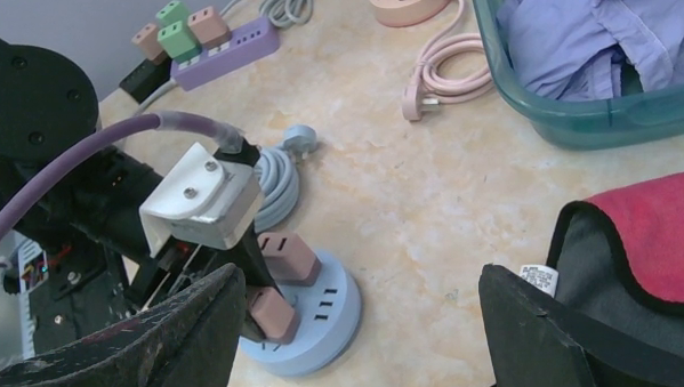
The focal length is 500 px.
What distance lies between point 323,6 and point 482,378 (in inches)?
22.30

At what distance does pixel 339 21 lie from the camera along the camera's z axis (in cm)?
68.8

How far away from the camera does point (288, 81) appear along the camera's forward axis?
655 millimetres

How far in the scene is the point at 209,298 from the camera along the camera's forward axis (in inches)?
4.68

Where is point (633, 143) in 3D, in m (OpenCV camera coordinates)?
(0.243, -0.042, 0.394)

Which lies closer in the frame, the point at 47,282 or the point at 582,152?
the point at 582,152

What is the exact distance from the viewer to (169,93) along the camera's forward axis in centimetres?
75.8

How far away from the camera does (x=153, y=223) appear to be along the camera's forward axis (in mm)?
263

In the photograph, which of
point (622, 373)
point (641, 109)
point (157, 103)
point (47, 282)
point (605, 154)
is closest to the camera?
point (622, 373)

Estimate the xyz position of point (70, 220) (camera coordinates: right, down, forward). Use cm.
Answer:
(-16.7, 1.7, 31.5)

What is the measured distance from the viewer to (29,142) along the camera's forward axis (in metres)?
0.243

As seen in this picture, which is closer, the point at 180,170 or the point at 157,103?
the point at 180,170

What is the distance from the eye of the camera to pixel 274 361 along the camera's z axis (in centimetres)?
38.7

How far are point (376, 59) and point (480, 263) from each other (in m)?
0.310

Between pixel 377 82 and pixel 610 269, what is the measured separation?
33.9 centimetres

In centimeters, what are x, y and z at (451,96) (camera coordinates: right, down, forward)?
(11.5, -10.1, 51.2)

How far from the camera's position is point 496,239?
0.409 meters

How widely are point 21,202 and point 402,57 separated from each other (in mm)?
446

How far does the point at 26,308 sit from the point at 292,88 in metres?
0.410

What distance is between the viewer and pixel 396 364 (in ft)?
1.260

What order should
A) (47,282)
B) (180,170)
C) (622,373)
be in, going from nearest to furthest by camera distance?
1. (622,373)
2. (180,170)
3. (47,282)

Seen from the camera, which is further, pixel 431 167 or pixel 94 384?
pixel 431 167

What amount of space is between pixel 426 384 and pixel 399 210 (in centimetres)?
16.3
